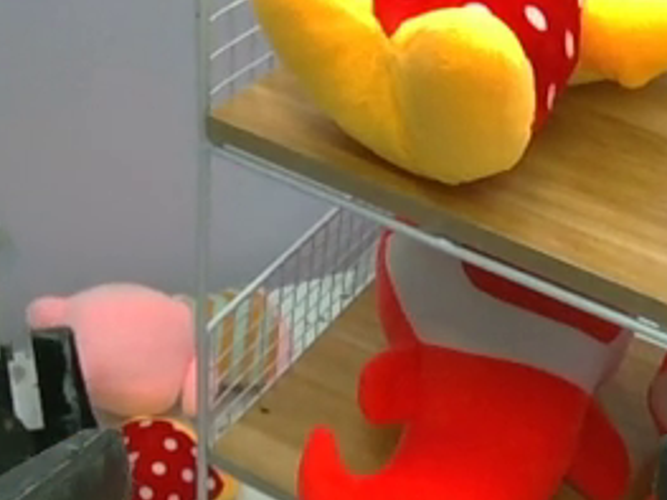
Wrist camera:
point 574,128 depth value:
14.1 inches
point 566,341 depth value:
15.8 inches
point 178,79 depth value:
30.5 inches
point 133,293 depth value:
30.3 inches
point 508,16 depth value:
11.5 inches
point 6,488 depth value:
4.6 inches
